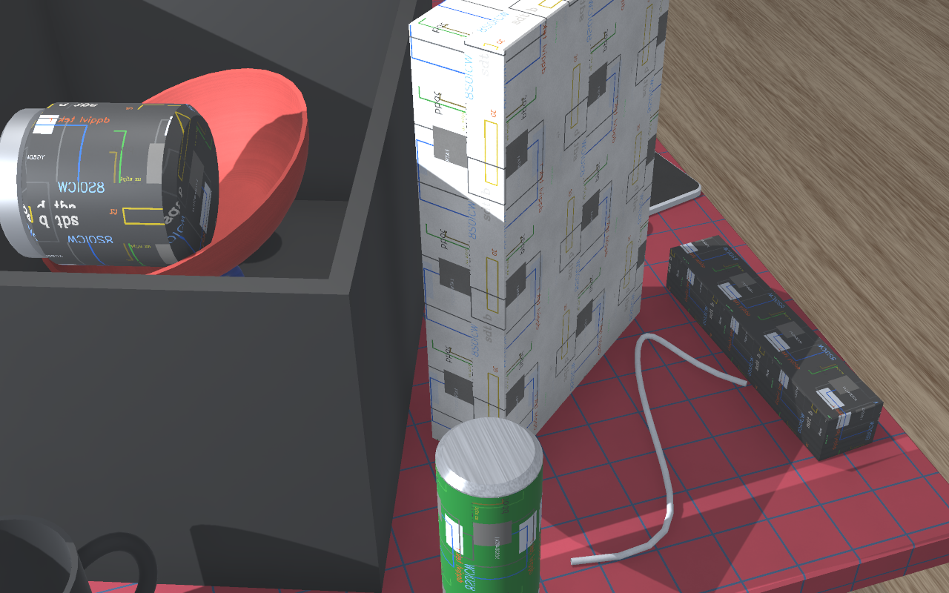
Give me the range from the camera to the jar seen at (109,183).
It's about 59.7 cm away.
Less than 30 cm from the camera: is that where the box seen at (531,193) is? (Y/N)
N
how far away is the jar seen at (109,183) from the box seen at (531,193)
22.1 cm or so.
